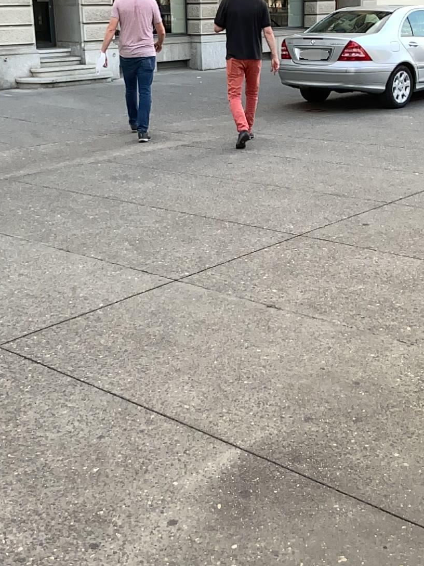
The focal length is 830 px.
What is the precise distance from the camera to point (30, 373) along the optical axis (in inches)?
136

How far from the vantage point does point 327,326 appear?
3.84 metres

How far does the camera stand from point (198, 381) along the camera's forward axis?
3.35 metres

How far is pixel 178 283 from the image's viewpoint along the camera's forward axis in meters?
4.49

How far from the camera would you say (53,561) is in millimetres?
2326

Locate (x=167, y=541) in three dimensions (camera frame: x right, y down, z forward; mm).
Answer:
(-124, 718, 2382)

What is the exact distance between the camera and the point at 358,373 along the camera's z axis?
335 centimetres

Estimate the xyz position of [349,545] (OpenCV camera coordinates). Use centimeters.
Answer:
(38, 72, 232)

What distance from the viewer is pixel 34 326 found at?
3.97m

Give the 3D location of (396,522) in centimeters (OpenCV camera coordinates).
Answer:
(53, 68, 241)

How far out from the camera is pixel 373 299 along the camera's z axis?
415 centimetres

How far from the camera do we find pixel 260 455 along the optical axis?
110 inches
